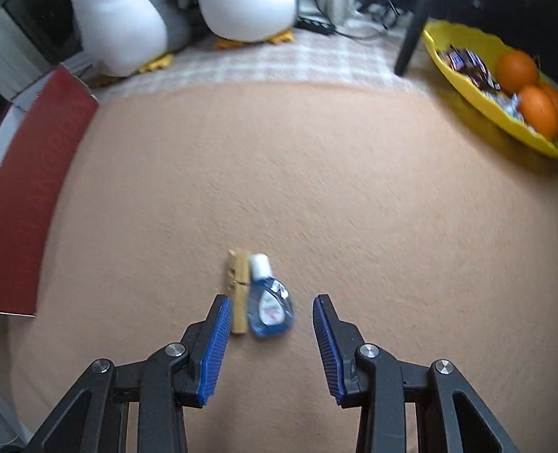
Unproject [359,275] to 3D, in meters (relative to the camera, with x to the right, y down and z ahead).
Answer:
(0.058, 0.035, 0.177)

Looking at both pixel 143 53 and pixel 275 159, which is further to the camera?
pixel 143 53

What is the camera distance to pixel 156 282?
0.625 ft

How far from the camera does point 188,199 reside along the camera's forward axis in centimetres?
21.0

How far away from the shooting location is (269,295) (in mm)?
163

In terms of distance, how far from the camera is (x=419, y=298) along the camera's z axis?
0.166m

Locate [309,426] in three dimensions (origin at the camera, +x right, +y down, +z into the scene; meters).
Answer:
(0.024, 0.147, 0.146)

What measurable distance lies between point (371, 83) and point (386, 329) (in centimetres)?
23.8

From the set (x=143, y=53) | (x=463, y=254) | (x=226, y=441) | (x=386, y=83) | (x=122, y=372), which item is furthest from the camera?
(x=143, y=53)

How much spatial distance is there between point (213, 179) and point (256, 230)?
2.40 inches

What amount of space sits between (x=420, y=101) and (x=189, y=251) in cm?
27.1

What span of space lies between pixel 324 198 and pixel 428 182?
95mm

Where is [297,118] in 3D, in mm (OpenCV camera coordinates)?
(18, -101, 223)

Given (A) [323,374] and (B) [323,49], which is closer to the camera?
(A) [323,374]

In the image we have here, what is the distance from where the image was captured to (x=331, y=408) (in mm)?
150

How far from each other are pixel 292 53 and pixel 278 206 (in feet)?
0.667

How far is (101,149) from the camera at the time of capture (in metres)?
0.246

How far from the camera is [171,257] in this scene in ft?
0.641

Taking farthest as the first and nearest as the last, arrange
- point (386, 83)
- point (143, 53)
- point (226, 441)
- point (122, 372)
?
1. point (143, 53)
2. point (386, 83)
3. point (226, 441)
4. point (122, 372)

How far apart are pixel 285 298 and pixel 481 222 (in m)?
0.184

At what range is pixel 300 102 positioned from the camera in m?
0.230

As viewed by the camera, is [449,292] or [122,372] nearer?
[122,372]

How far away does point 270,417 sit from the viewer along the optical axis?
0.496ft
